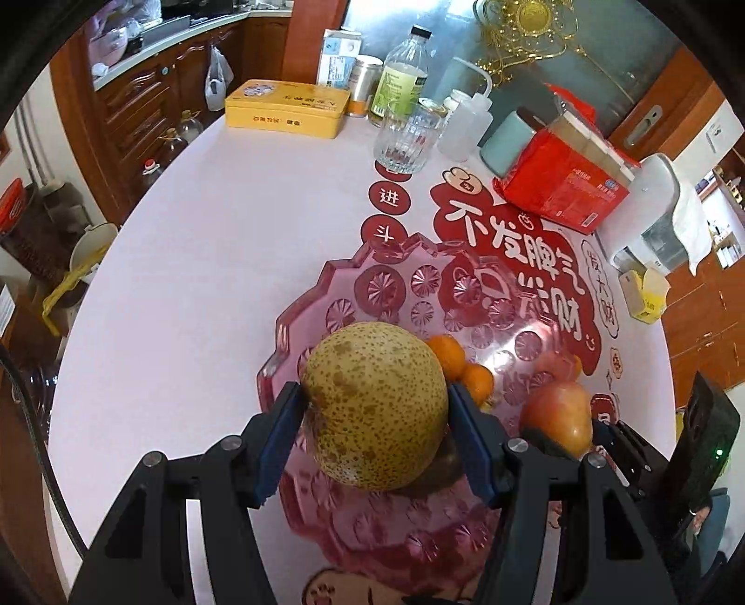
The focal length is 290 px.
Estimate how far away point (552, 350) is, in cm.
23.9
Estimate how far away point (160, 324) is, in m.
0.211
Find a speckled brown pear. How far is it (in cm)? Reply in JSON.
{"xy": [376, 419], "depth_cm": 9.3}
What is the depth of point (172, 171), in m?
0.278
